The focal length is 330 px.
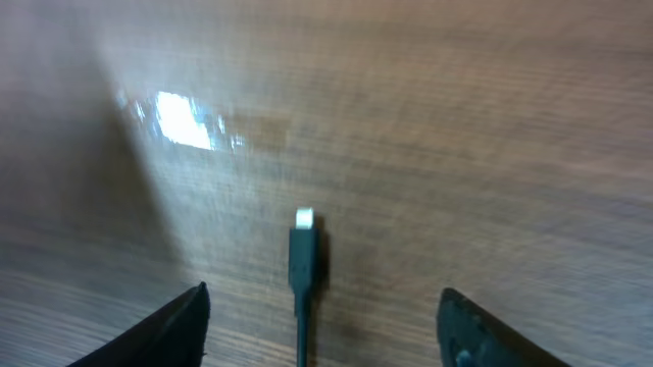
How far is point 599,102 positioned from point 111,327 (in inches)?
8.82

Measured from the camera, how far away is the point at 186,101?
158 mm

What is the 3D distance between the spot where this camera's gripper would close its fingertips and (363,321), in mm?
42

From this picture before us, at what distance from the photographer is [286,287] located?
0.136m

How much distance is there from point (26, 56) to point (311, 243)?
191 millimetres

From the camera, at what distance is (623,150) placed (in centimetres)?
12.3

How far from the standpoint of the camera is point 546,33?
0.440 feet

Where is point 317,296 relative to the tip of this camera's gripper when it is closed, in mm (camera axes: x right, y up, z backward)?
(-2, -11, -39)

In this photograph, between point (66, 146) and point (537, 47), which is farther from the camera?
point (66, 146)

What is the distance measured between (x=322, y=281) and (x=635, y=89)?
141 mm

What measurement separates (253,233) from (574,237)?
4.90 inches

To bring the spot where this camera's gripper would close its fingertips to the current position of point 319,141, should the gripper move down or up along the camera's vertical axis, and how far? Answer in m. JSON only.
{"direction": "up", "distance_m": 0.053}

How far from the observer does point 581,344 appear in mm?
115

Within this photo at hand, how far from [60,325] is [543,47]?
0.244 m

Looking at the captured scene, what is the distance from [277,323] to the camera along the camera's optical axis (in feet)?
0.441

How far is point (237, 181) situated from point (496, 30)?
5.05 inches

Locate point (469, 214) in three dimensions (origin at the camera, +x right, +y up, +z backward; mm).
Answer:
(57, -12, -128)

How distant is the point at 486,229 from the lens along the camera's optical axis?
12.6 centimetres

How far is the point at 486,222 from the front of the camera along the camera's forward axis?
0.127 meters

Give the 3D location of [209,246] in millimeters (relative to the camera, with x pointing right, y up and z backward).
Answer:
(-50, -28, -145)

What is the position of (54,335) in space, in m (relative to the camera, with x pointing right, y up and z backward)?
(-0.124, -0.071, -0.151)

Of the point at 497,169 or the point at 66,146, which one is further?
the point at 66,146

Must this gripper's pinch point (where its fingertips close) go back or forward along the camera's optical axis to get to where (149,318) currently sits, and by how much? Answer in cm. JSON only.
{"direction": "back", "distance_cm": 2.4}

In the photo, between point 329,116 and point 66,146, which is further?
point 66,146

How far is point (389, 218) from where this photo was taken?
0.133 meters
